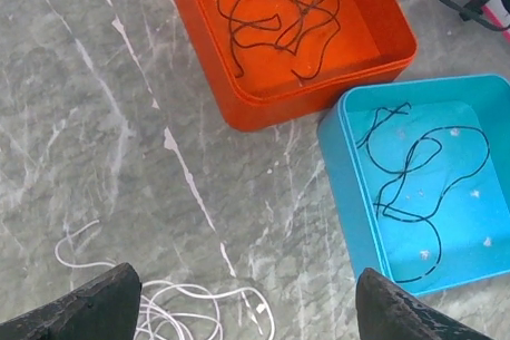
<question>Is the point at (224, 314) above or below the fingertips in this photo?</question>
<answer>below</answer>
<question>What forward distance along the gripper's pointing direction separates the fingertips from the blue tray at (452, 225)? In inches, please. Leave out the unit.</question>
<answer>8.2</answer>
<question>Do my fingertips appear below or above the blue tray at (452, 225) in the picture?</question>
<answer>below</answer>
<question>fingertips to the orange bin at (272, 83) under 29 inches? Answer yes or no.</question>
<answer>yes</answer>
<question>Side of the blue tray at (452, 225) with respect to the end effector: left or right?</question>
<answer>right</answer>
